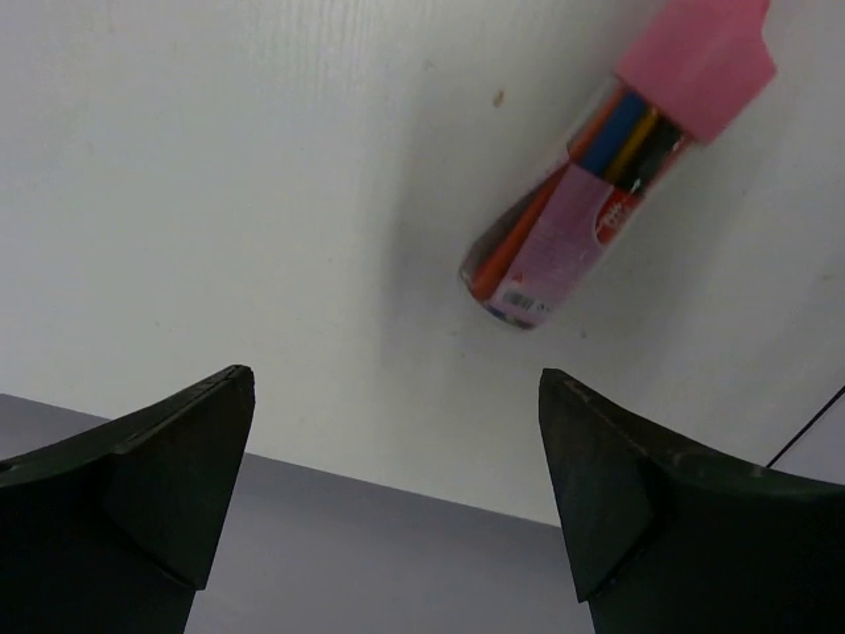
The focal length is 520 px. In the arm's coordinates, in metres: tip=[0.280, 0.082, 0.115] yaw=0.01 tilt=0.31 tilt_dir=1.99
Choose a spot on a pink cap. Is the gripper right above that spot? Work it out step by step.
Pink cap: at (700, 65)
Where the gripper would land: (431, 227)
Error right in the image ≈ 0.085 m
Error up in the image ≈ 0.074 m
Image right, in the arm's axes = (cos(yaw), sin(yaw)) = (cos(0.01), sin(0.01)) = (1.000, 0.010)
Image up, in the arm's axes = (-sin(yaw), cos(yaw)) = (-0.010, 1.000)
Move = error right × image right + error up × image up = 0.085 × (1.000, 0.010) + 0.074 × (-0.010, 1.000) = (0.084, 0.075) m
Goal = tip + move = (0.280, 0.082) + (0.084, 0.075) = (0.364, 0.157) m
Distance to move = √(0.084² + 0.075²) = 0.113 m
Lined up (within 0.02 m)? 0.113 ≥ 0.02, so no
